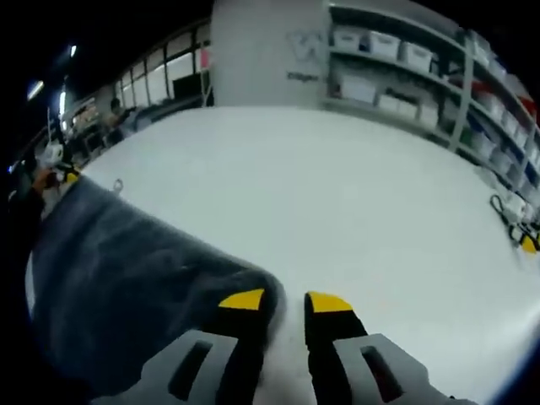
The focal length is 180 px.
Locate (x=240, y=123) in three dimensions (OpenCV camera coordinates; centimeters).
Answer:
(-12.6, -25.9, 47.9)

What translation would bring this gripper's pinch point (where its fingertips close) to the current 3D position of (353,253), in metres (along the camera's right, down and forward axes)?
(0.055, -0.015, 0.027)

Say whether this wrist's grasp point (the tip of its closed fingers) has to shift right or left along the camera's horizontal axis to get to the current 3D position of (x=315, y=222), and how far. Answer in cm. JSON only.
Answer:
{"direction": "right", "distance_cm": 2.4}

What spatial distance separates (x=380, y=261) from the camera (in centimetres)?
14.7

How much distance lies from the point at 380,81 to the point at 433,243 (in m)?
2.364

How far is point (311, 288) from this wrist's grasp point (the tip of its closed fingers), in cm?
1.5

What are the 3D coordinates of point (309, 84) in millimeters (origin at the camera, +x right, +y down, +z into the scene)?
(351, -1636, 1893)

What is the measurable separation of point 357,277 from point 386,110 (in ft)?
6.774

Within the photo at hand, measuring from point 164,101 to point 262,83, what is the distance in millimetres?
1502

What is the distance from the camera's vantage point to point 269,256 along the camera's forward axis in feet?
0.506

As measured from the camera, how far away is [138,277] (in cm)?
11.3

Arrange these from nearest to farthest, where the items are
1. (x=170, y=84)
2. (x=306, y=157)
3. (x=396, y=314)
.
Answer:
1. (x=396, y=314)
2. (x=306, y=157)
3. (x=170, y=84)

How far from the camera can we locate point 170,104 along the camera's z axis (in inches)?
67.07

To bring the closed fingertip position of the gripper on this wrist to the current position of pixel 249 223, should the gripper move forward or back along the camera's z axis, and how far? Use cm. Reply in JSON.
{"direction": "forward", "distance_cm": 5.5}

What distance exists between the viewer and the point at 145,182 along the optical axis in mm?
248

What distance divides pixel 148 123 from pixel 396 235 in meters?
2.445

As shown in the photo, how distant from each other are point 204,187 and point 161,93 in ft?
15.890

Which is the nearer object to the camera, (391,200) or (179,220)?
(179,220)

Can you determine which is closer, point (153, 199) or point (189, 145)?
point (153, 199)

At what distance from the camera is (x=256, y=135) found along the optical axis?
15.18 inches

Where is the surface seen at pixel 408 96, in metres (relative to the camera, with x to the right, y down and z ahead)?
(1.587, -1.428, 1.471)

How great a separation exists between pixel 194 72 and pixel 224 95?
58.69 inches

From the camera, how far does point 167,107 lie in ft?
5.380

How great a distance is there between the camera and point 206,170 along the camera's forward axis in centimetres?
26.7

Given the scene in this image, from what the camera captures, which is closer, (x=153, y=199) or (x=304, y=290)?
(x=304, y=290)

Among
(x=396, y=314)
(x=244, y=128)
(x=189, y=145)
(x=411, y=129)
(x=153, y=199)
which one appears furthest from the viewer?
(x=411, y=129)

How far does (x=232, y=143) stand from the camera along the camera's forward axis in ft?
1.146
